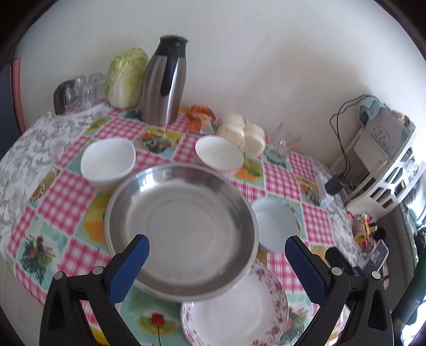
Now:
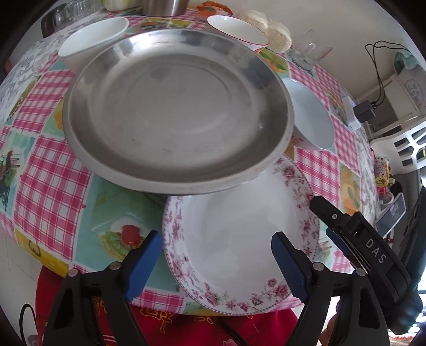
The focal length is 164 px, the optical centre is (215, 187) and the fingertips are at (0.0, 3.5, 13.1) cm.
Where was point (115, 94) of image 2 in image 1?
[137, 226]
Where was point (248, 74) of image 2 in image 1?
[228, 206]
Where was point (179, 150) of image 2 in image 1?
[185, 272]
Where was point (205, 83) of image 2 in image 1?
[199, 218]
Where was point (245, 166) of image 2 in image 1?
[227, 281]
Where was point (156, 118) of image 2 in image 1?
[169, 250]
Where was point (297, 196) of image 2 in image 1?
[268, 286]
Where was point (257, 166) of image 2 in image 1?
[234, 281]
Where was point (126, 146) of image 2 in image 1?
[152, 269]
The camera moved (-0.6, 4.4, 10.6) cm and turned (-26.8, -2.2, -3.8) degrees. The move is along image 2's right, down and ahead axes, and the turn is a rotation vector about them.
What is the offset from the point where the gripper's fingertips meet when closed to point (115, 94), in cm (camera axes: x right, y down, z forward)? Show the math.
In image 1: (137, 226)
Lens distortion: too large to triangulate
Depth by eye ≈ 13.1 cm
Right of the camera ≈ -10.8 cm
Down from the camera ≈ -10.0 cm
From the fingertips = (right, down, depth) - fingertips = (-10.8, -10.0, 13.1) - (0.0, 3.5, 13.1) = (-10.8, -13.5, 0.0) cm
Between the fingers? no
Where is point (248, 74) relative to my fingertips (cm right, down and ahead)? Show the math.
In image 1: (228, 206)
Lens distortion: too large to triangulate
Depth by eye ≈ 17.3 cm
Right of the camera ≈ 4.3 cm
Down from the camera ≈ -14.8 cm
From the fingertips = (right, down, depth) - fingertips = (4.3, -14.8, 17.3) - (0.0, 3.5, 13.1) = (4.3, -18.3, 4.2) cm
Between the fingers? no
